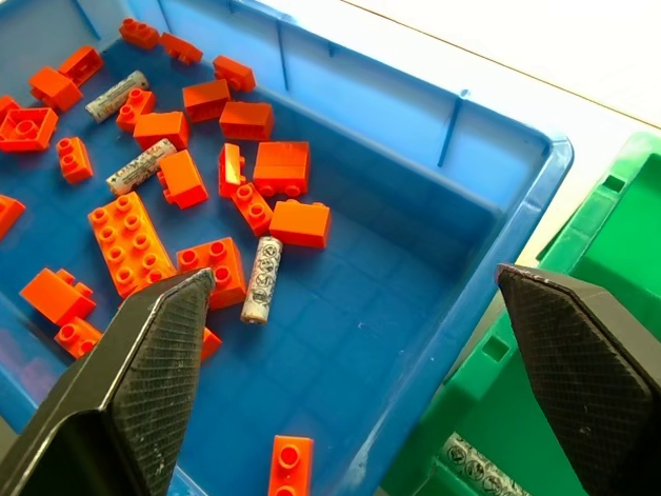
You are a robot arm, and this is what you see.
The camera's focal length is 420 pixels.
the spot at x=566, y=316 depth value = 7.4 centimetres
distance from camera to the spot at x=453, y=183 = 23.6 centimetres
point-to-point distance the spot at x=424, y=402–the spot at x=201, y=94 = 23.3 centimetres
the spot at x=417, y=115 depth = 21.8 centimetres
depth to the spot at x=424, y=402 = 13.5 centimetres
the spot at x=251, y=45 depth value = 25.8 centimetres
